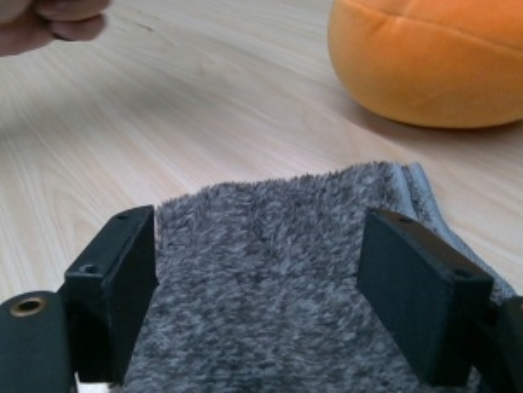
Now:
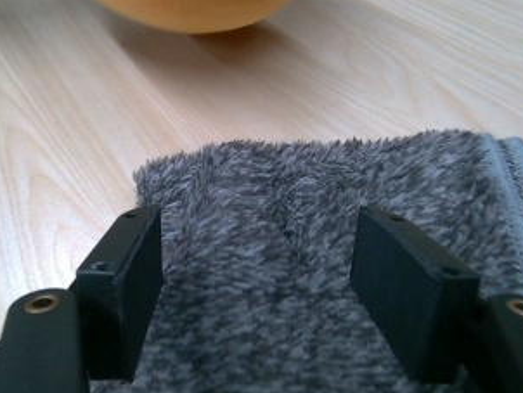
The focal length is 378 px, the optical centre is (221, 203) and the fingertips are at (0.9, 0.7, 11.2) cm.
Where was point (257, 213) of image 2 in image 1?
[241, 226]
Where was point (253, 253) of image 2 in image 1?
[238, 249]
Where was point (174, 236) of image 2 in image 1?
[184, 247]
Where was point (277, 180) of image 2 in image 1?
[255, 206]
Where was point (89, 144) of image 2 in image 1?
[117, 198]
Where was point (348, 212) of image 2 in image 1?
[303, 220]
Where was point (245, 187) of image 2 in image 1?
[231, 211]
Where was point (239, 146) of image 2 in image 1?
[227, 185]
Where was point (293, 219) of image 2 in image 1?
[266, 229]
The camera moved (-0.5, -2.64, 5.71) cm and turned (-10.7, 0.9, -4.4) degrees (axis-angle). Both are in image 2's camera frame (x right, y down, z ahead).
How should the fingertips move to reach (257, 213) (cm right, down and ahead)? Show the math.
Same point in image 1: (241, 226)
Lens distortion: small
Corrected for the turn = (241, 226) rotated by (10.7, -0.9, 4.4) degrees = (236, 156)
Shift in y = 156 − 213 = -57 px
Pixels from centre = 156 − 203 = -47 px
Depth = (focal length × move down − pixels from centre × move ahead) / shift = (378 × (-2.64) − (-47) × 5.71) / (-57) = (-997.92 − (-268.37)) / (-57) = -729.55 / (-57) = 12.8 cm
Right of the camera = (x − centre x) × depth / focal length = (257 − 221) × 12.8 / 378 = 1.2 cm
Down from the camera = (y − centre y) × depth / focal length = (213 − 203) × 12.8 / 378 = 0.3 cm
Offset = (right, down, depth) − fingertips = (1.2, 0.3, 12.8) − (0.9, 0.7, 11.2) = (0.3, -0.4, 1.6) cm
Between the fingers? no
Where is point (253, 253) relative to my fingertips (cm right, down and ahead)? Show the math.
Same point in image 1: (238, 249)
Lens distortion: small
Corrected for the turn = (238, 249) rotated by (10.7, -0.9, 4.4) degrees = (231, 179)
Shift in y = 179 − 253 = -74 px
Pixels from centre = 179 − 203 = -24 px
Depth = (focal length × move down − pixels from centre × move ahead) / shift = (378 × (-2.64) − (-24) × 5.71) / (-74) = (-997.92 − (-137.04)) / (-74) = -860.88 / (-74) = 11.6 cm
Right of the camera = (x − centre x) × depth / focal length = (253 − 221) × 11.6 / 378 = 1.0 cm
Down from the camera = (y − centre y) × depth / focal length = (253 − 203) × 11.6 / 378 = 1.5 cm
Offset = (right, down, depth) − fingertips = (1.0, 1.5, 11.6) − (0.9, 0.7, 11.2) = (0.1, 0.8, 0.4) cm
Between the fingers? yes
